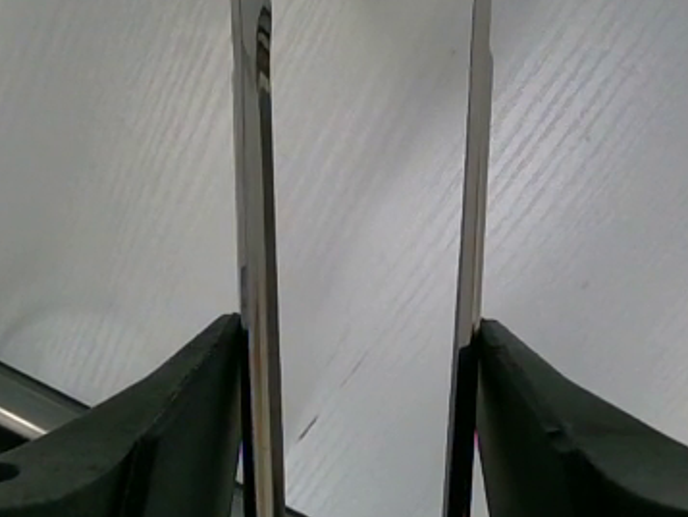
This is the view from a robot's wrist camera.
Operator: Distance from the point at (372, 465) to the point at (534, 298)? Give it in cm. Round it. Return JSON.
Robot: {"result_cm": 10}
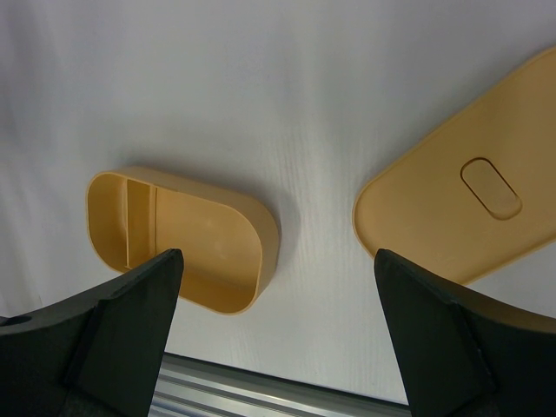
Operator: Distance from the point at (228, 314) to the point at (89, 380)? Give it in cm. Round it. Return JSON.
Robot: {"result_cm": 22}
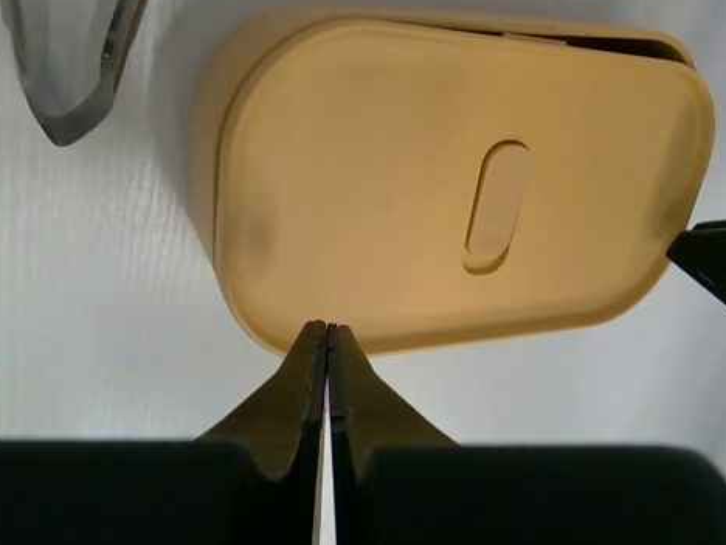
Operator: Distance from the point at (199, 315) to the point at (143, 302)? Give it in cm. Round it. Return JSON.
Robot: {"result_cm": 2}
